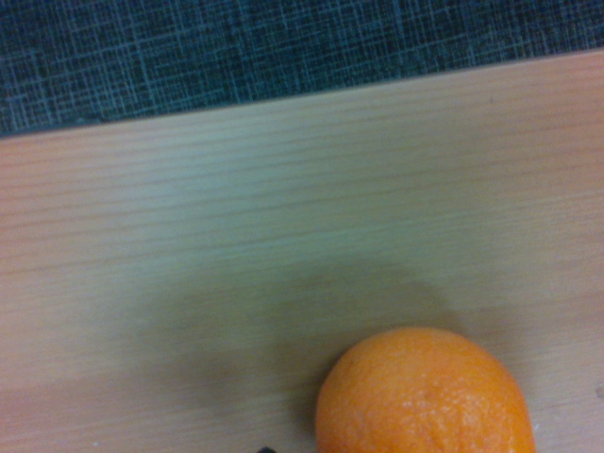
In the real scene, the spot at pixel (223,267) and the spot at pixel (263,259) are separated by 1.0cm, point to point.
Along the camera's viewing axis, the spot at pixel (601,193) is 13.8cm out.
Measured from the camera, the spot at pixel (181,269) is 13.2cm away.
